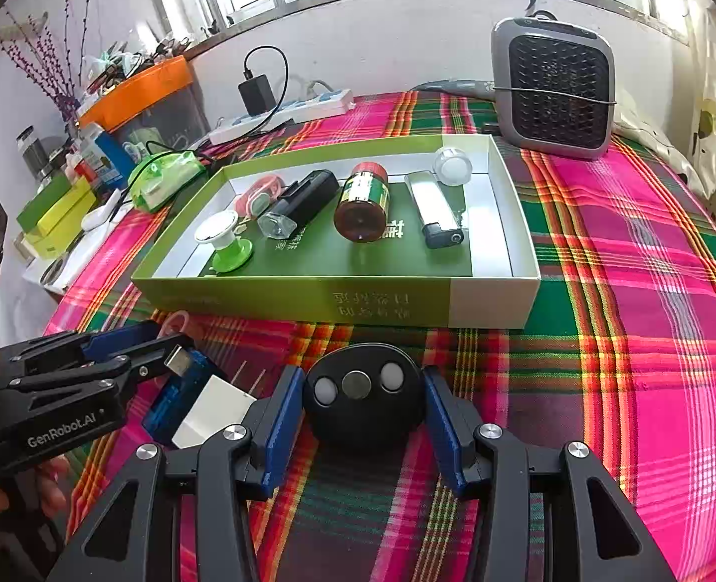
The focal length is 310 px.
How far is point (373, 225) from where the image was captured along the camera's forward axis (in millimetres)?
179

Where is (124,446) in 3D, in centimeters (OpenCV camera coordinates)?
(-14.1, 9.3, 12.7)

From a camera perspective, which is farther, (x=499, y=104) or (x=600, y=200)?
(x=499, y=104)

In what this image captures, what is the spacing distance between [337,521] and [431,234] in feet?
0.497

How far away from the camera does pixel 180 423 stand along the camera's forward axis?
4.62 inches

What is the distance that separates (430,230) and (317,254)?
0.072m

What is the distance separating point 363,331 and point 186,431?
9.8 cm

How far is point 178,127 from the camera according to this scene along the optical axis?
0.512 metres

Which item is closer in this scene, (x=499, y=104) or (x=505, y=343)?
(x=505, y=343)

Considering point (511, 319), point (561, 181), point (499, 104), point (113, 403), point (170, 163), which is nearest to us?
point (113, 403)

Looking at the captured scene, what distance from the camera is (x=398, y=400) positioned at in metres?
0.106

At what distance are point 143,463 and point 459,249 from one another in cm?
17.7

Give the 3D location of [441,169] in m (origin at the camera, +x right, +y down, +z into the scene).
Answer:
(0.060, -0.088, 0.205)

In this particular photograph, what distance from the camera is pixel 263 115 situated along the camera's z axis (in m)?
0.428

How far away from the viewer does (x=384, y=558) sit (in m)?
0.081

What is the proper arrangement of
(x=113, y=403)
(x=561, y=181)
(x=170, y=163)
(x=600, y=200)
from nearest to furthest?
(x=113, y=403), (x=600, y=200), (x=561, y=181), (x=170, y=163)

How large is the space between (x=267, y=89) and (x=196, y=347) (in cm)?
45.6

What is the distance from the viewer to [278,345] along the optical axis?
0.508 ft

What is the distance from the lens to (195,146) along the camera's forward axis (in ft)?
1.764

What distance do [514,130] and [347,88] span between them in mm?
375

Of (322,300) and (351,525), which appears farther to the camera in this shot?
(322,300)

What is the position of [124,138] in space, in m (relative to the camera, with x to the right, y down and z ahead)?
(-0.499, -0.329, 0.455)

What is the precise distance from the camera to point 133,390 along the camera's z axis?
106 millimetres
